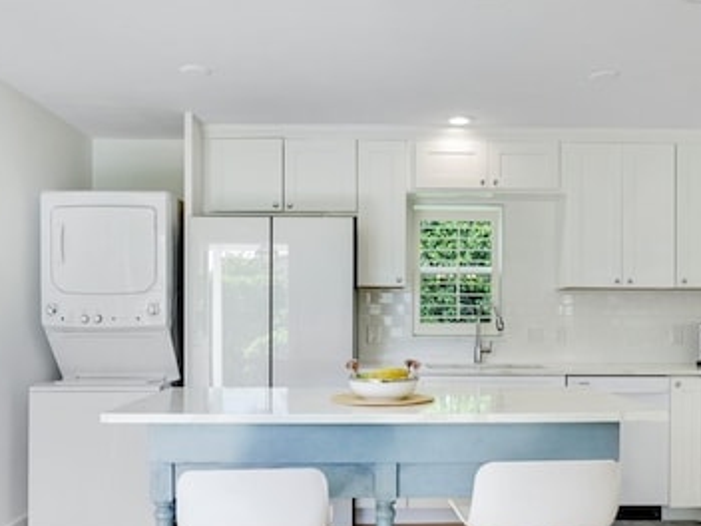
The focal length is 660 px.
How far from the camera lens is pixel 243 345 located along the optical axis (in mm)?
3736

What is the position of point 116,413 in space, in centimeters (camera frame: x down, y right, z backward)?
(46, -71, -201)

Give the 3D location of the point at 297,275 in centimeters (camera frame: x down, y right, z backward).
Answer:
(8, -29, -378)

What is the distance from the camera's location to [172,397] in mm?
2422

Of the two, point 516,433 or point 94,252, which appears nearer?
point 516,433

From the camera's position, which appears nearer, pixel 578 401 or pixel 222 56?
pixel 578 401

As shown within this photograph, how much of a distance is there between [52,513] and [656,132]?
4.16 m

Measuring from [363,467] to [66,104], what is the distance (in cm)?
285

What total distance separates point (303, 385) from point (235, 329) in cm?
49

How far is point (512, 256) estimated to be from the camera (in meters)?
4.50

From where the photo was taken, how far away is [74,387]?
3.53 metres

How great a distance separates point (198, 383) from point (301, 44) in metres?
1.91

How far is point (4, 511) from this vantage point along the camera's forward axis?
3417mm

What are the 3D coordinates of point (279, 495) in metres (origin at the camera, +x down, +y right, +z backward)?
(0.64, -0.19, -1.78)

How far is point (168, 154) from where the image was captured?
4609 millimetres

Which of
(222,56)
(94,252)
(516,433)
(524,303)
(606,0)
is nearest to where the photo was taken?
(516,433)

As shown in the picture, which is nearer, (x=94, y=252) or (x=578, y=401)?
(x=578, y=401)

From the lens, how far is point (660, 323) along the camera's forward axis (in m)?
4.38

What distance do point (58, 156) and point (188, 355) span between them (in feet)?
4.79

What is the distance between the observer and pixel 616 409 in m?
2.05

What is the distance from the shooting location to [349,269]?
12.4 feet

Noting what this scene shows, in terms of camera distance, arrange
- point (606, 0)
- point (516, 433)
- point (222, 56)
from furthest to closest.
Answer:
point (222, 56)
point (606, 0)
point (516, 433)

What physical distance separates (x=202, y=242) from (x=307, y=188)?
76 centimetres
